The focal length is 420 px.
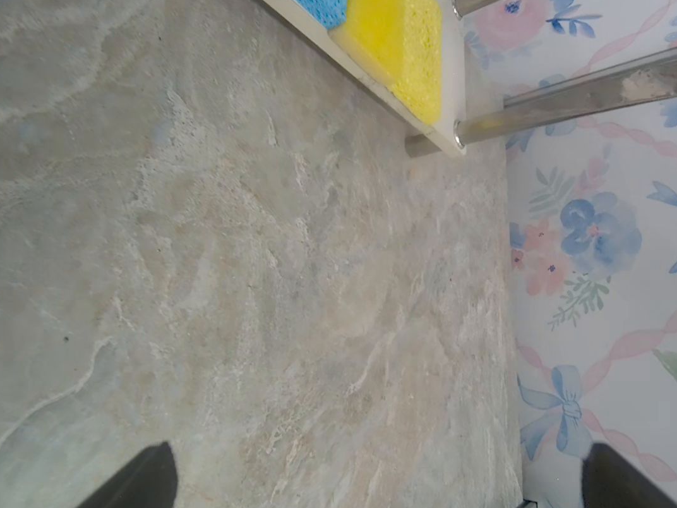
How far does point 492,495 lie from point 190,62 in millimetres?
631

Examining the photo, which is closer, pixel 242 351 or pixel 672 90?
pixel 242 351

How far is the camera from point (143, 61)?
10.21 inches

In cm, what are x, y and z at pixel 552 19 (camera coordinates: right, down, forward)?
(36.8, -37.4, 67.1)

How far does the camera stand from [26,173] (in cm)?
21.3

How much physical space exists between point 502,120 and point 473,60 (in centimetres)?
36.0

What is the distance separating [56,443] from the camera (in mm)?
217

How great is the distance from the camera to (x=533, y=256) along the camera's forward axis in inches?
32.63

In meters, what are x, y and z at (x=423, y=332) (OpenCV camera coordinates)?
(0.101, 0.085, 0.494)

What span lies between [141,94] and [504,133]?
34.6 cm

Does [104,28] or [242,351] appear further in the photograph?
[242,351]

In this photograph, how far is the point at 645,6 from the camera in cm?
61.8

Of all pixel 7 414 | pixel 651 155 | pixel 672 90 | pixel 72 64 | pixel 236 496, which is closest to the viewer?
pixel 7 414

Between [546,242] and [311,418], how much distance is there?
660mm

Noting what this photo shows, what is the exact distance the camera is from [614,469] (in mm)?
80

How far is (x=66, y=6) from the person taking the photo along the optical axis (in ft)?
0.753

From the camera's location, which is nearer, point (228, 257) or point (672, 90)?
point (228, 257)

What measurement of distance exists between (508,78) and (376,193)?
1.831ft

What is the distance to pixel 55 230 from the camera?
22.2 cm

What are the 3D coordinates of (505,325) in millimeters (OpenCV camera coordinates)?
(293, 116, 723)

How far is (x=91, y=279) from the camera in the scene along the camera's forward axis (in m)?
0.232

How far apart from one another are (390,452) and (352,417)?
0.238 ft

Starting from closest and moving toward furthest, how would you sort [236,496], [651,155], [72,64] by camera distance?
[72,64]
[236,496]
[651,155]
